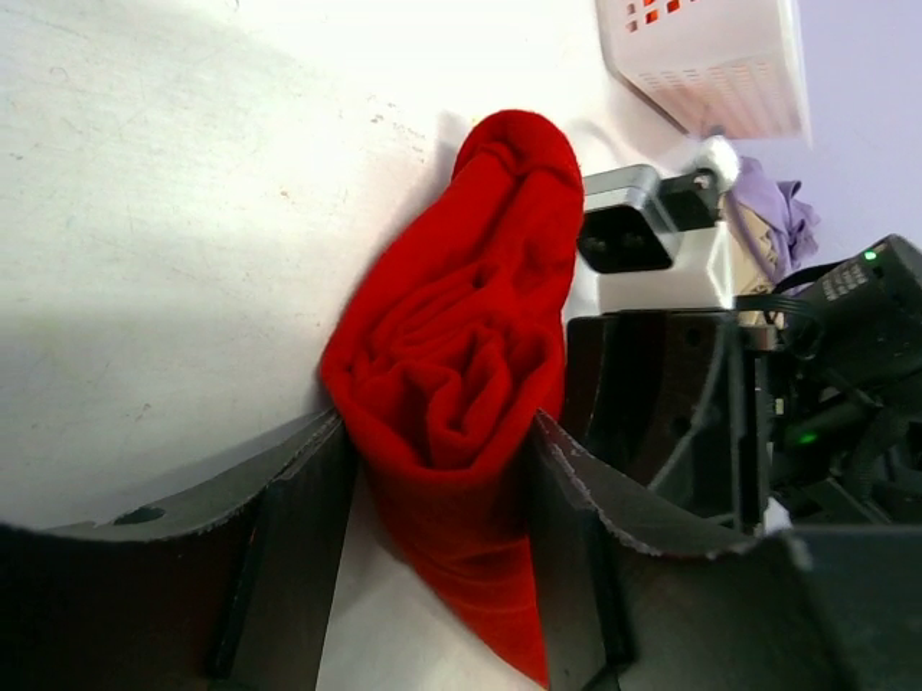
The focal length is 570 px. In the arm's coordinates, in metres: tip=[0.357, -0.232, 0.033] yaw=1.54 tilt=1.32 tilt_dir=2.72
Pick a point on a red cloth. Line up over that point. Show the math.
Red cloth: at (442, 359)
Spot straight below the gripper: (436, 416)
Offset right in the picture ≈ -0.004 m
Offset up in the picture ≈ 0.014 m
Picture right, in the arm's axes = (cos(yaw), sin(yaw)) = (cos(1.54), sin(1.54)) = (0.031, 1.000)
Picture up, in the arm's axes = (-sin(yaw), cos(yaw)) = (-1.000, 0.031)
Move = offset right * picture right + offset up * picture up = -0.004 * (0.031, 1.000) + 0.014 * (-1.000, 0.031) = (-0.014, -0.004) m
Goal = tip + move = (0.357, -0.232) + (-0.014, -0.004) = (0.343, -0.236) m
Distance to move = sqrt((-0.014)^2 + (-0.004)^2) = 0.015 m
Already lined up (within 0.02 m)? 0.015 < 0.02, so yes
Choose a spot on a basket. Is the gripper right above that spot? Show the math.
Basket: at (718, 64)
Spot straight below the gripper: (436, 416)
Offset right in the picture ≈ 0.198 m
Offset up in the picture ≈ 0.225 m
Picture right, in the arm's axes = (cos(yaw), sin(yaw)) = (cos(1.54), sin(1.54)) = (0.031, 1.000)
Picture up, in the arm's axes = (-sin(yaw), cos(yaw)) = (-1.000, 0.031)
Move = offset right * picture right + offset up * picture up = 0.198 * (0.031, 1.000) + 0.225 * (-1.000, 0.031) = (-0.219, 0.205) m
Goal = tip + move = (0.357, -0.232) + (-0.219, 0.205) = (0.138, -0.027) m
Distance to move = sqrt((-0.219)^2 + 0.205^2) = 0.300 m
Lined up (within 0.02 m)? 0.300 >= 0.02, so no
